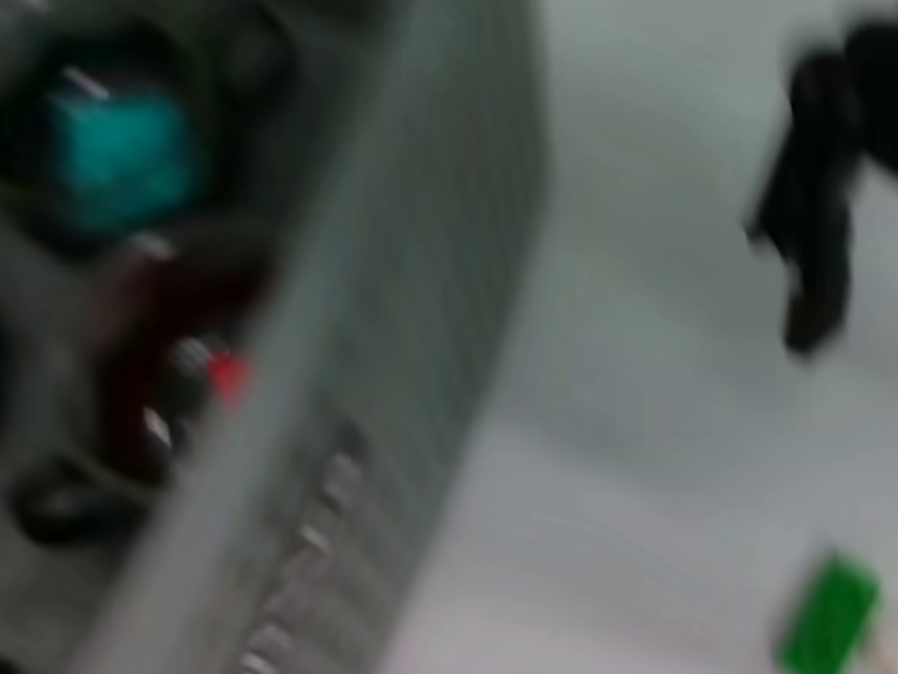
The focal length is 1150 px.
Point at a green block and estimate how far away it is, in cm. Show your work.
Location: (826, 619)
Edge pixels: (797, 606), (861, 639)
Apparent size = sqrt((861 - 797)^2 + (639 - 606)^2) = 72 px
Physical size: about 1.8 cm
Depth = focal length * physical size / apparent size = 1150 * 1.8 / 72 = 28.8 cm
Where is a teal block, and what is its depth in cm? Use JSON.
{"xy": [116, 150], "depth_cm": 35.5}
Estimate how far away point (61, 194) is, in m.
0.353
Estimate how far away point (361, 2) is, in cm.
36.8
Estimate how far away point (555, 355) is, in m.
0.347
